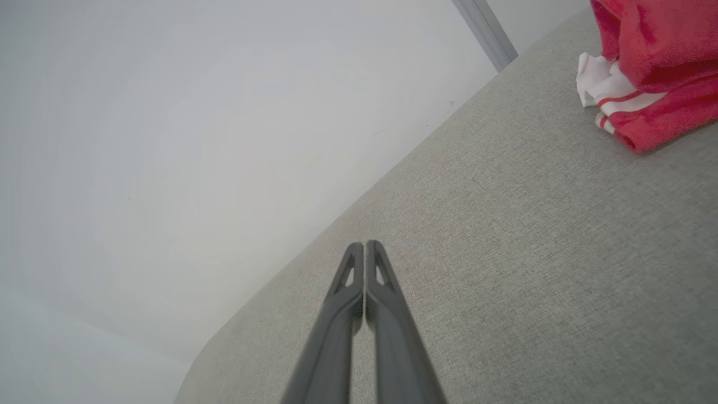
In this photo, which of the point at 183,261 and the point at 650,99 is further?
the point at 183,261

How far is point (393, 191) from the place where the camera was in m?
0.379

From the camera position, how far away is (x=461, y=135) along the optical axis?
346 mm

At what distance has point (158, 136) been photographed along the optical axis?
56.6 cm

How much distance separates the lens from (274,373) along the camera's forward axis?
315 mm

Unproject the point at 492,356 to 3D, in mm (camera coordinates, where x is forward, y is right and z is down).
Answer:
(167, 82, 96)

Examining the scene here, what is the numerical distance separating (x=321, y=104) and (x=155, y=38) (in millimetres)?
309

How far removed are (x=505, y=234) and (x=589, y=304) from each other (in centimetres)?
6.9

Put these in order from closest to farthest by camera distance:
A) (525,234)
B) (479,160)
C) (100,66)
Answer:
(525,234) < (479,160) < (100,66)

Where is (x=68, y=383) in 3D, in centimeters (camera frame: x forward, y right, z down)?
(73.2, -82.0, 52.3)

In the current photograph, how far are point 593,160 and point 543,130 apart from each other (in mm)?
63

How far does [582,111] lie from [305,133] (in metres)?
0.477

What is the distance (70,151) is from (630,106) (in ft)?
2.848

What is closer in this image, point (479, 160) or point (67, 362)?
point (479, 160)

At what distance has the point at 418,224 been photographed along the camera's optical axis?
28.7cm

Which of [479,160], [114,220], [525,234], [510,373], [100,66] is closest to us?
[510,373]

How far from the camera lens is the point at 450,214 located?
0.863 ft

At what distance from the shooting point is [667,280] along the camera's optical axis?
5.05 inches

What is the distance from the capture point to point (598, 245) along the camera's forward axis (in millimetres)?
159

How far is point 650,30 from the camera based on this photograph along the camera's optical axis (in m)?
0.163

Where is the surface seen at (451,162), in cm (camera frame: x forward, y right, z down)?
(32.0, 10.8, -4.3)

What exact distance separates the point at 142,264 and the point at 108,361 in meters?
0.415

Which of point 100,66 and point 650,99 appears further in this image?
point 100,66
